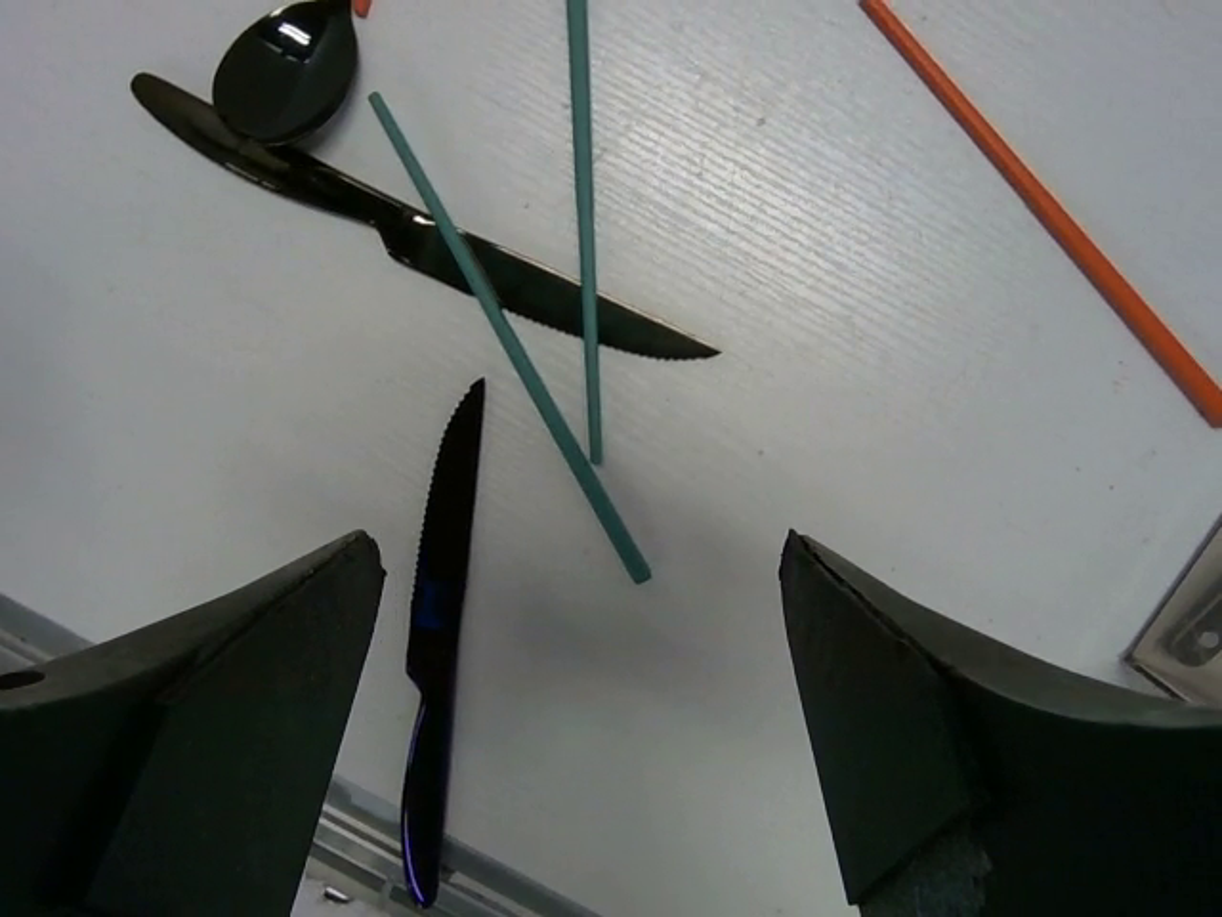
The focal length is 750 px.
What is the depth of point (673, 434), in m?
0.27
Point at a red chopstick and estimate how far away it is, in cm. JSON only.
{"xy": [1093, 262], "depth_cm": 24.5}
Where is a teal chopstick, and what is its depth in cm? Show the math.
Position in the image: (600, 501)
Edge pixels: (371, 93), (644, 579)
Size in the image = √((644 − 371)² + (579 − 93)²) = 557 px
Physical size ≈ 19.3 cm
Depth = focal length × physical size / size in the image = 750 × 19.3 / 557 = 26.0 cm
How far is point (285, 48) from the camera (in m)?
0.24
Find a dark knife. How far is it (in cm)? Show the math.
Position in the image: (443, 554)
Edge pixels: (409, 639), (457, 644)
Size in the image = √((457 − 409)² + (644 − 639)²) = 48 px
Physical size ≈ 1.8 cm
Depth = focal length × physical size / size in the image = 750 × 1.8 / 48 = 28.1 cm
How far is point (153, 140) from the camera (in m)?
0.26
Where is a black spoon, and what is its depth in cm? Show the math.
Position in the image: (281, 81)
Edge pixels: (213, 85), (356, 62)
Size in the image = √((356 − 213)² + (85 − 62)²) = 145 px
Physical size ≈ 4.6 cm
Depth = focal length × physical size / size in the image = 750 × 4.6 / 145 = 23.8 cm
